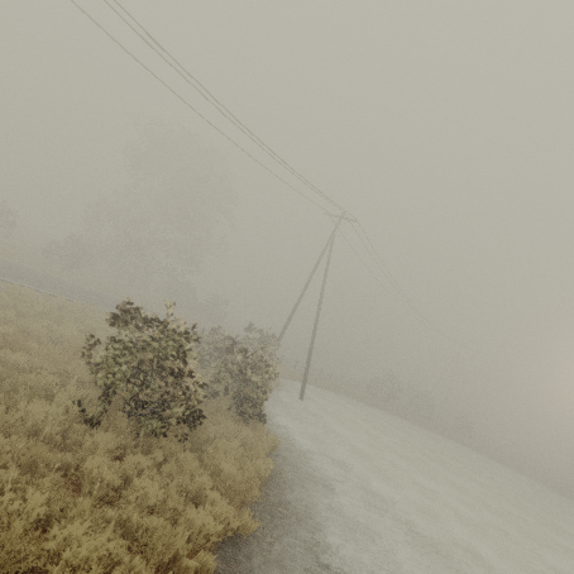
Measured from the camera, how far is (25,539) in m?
4.44

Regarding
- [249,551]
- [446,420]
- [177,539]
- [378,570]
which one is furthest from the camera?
[446,420]

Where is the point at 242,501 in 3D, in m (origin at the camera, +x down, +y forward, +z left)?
(4.58, 8.49, 0.95)

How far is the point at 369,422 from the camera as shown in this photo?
2918 centimetres

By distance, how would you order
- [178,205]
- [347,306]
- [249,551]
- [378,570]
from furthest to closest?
1. [347,306]
2. [178,205]
3. [378,570]
4. [249,551]

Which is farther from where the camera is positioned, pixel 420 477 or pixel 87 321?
pixel 420 477

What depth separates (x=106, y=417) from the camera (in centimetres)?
907

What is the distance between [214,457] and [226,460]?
433 millimetres

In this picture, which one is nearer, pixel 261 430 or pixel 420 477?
pixel 261 430

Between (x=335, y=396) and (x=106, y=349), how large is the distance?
1150 inches

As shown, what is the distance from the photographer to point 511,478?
111 feet

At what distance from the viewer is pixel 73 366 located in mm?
10816

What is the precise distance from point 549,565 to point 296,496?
1195 cm

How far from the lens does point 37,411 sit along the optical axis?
7147 millimetres

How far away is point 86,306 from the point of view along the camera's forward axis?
65.7 feet

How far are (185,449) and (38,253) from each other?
3481 cm

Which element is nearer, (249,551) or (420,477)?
(249,551)

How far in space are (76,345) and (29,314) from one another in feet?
9.50

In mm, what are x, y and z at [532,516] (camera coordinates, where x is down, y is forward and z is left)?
(13150, 22276, -14063)

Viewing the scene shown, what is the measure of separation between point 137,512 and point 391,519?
8.64 meters
